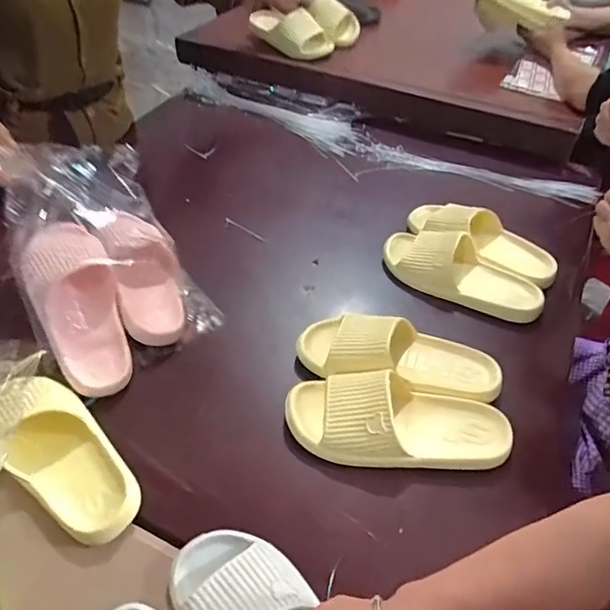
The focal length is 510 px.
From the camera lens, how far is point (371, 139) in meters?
1.071

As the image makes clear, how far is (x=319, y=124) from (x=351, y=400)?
72.1 centimetres

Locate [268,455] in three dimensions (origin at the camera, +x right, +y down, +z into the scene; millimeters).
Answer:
(-43, 179, 610)

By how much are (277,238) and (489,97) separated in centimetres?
56.0

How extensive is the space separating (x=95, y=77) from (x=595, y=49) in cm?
107.3

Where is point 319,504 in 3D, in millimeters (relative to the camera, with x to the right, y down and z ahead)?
(16, 218, 561)

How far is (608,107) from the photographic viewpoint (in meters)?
0.673

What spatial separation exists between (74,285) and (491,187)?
0.762 m

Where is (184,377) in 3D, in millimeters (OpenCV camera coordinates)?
(-162, 97, 692)

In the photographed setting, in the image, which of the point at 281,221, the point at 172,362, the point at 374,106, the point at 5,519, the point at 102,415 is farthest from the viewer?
the point at 374,106

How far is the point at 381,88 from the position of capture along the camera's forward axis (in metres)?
1.095

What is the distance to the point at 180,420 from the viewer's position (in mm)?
642

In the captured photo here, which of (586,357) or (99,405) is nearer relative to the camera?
(99,405)

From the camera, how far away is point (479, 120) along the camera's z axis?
1.049 m

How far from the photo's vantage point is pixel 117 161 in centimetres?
84.3

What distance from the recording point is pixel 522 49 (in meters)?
1.255

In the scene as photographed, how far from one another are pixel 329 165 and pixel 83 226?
1.636ft

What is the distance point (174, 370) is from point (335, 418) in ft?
0.779

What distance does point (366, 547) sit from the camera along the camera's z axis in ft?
1.756

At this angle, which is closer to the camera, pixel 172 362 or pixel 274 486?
pixel 274 486

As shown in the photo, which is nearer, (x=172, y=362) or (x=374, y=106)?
(x=172, y=362)

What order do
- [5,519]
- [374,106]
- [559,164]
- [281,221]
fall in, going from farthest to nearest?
[374,106], [559,164], [281,221], [5,519]

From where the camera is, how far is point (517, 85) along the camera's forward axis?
1065mm
